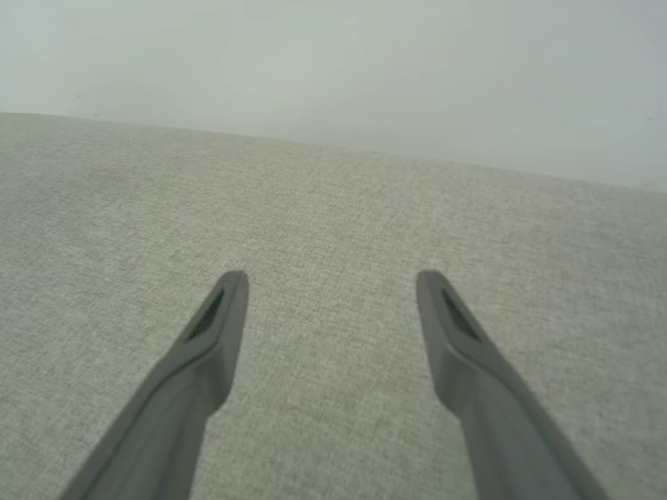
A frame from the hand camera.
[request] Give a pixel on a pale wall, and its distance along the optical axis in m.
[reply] 381,55, 0.432 m
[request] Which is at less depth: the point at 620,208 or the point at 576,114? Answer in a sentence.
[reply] The point at 620,208 sits closer.
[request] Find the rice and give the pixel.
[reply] No rice in view, so I can't say.
